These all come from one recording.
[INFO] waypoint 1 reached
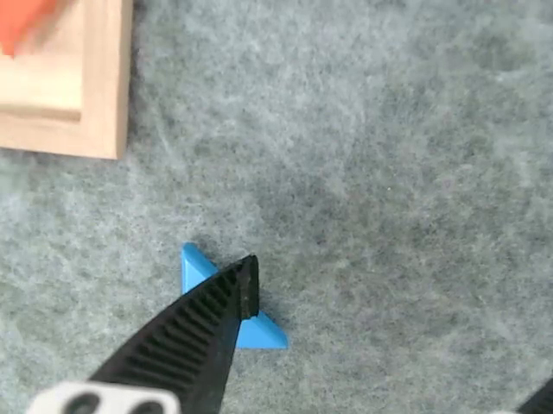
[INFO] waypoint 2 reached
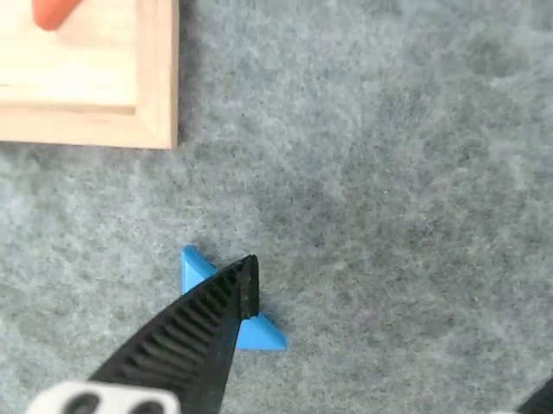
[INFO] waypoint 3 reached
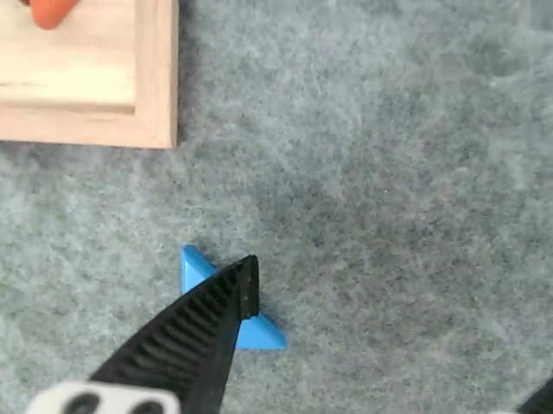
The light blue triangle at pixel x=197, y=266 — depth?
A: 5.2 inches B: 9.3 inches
A
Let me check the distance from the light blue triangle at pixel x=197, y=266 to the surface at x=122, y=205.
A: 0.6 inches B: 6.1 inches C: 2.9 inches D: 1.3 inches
D
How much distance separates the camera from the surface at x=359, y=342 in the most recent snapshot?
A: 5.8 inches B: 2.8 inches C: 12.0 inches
A
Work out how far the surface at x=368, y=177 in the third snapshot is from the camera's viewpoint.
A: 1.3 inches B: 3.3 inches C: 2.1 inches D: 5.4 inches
D
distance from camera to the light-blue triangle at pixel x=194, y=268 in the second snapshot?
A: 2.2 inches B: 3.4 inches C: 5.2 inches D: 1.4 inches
C
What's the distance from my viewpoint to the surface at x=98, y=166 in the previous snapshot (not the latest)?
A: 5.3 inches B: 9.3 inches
A
